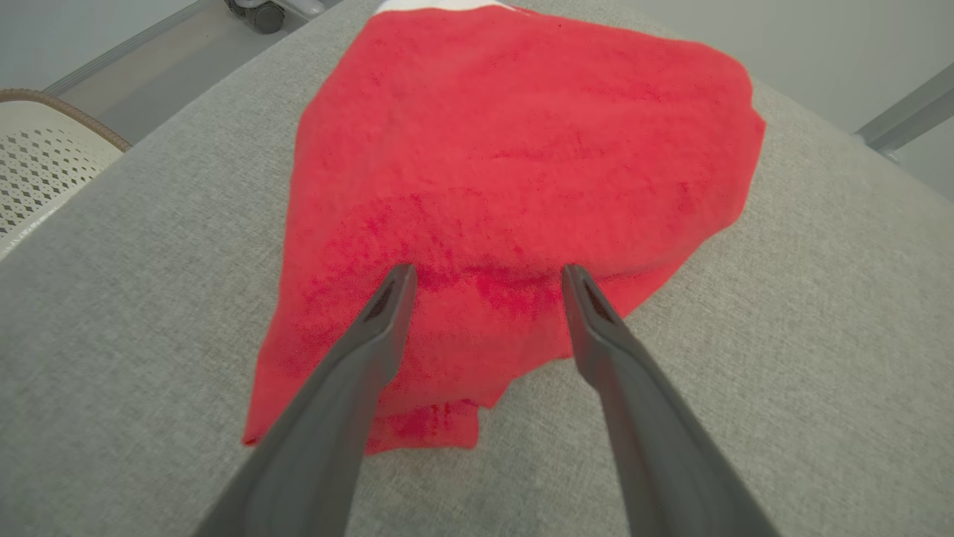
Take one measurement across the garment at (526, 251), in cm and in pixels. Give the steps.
Real size ≈ 13.4 cm
Edges: (288, 209), (669, 277)
Size in pixels = √((669 − 288)² + (277 − 209)²) = 387 px
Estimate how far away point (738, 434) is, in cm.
13.6
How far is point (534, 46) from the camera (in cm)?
13.0
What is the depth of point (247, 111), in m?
0.170
